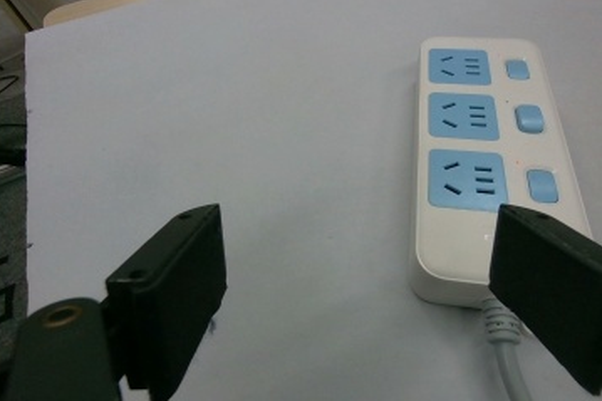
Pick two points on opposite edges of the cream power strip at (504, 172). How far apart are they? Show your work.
Physical span ≈ 7.1 cm
Opposite edges: (417, 169), (575, 176)
Apparent span = sqrt((575 - 417)^2 + (176 - 169)^2) = 158 px
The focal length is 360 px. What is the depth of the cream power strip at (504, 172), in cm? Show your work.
Depth = focal length * physical span / apparent span = 360 * 7.1 / 158 = 16.2 cm
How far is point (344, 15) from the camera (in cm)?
30.6
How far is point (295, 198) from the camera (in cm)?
20.0
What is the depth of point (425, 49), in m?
0.223
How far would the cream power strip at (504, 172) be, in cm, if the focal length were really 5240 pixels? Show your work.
Depth = focal length * physical span / apparent span = 5240 * 7.1 / 158 = 235.5 cm
